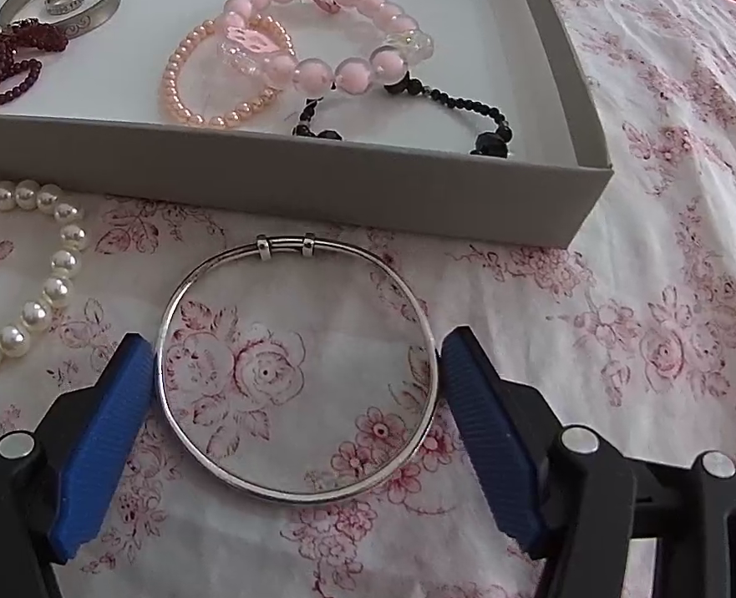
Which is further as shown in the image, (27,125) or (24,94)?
(24,94)

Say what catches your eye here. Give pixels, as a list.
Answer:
- silver bangle [301, 369]

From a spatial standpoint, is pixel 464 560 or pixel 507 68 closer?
pixel 464 560

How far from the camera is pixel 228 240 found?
0.460ft

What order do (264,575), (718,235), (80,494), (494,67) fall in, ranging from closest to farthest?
(80,494) → (264,575) → (718,235) → (494,67)

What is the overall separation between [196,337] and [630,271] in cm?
12.9

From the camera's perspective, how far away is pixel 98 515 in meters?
0.076

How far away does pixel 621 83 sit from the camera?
0.198 m

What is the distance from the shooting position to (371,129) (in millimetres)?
163

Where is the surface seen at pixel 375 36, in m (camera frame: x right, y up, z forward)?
(0.005, 0.106, 0.191)

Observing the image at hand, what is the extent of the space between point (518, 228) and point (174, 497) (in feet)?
0.366

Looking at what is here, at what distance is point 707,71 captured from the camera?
0.677ft

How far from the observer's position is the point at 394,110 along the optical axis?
168mm

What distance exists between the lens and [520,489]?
0.079 m

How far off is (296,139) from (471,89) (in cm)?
9.5

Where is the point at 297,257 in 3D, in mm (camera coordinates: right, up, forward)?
(-19, 11, 140)

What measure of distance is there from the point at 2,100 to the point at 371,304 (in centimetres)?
16.4

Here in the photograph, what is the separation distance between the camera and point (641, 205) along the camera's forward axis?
16.3 cm
